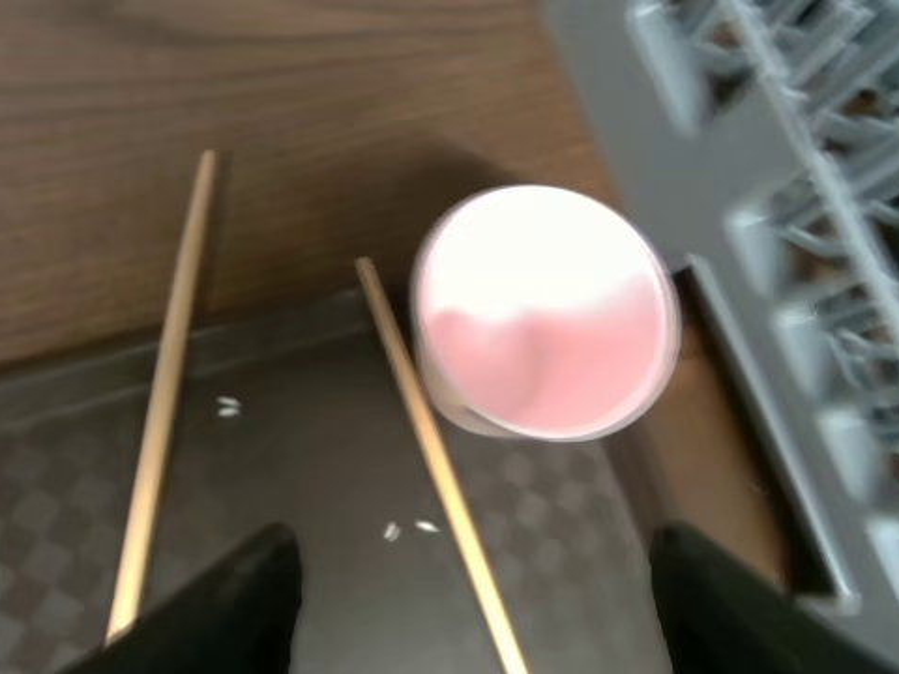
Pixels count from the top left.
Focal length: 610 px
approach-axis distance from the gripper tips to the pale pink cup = 13.8 centimetres
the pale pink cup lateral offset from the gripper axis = Right 2.4 centimetres
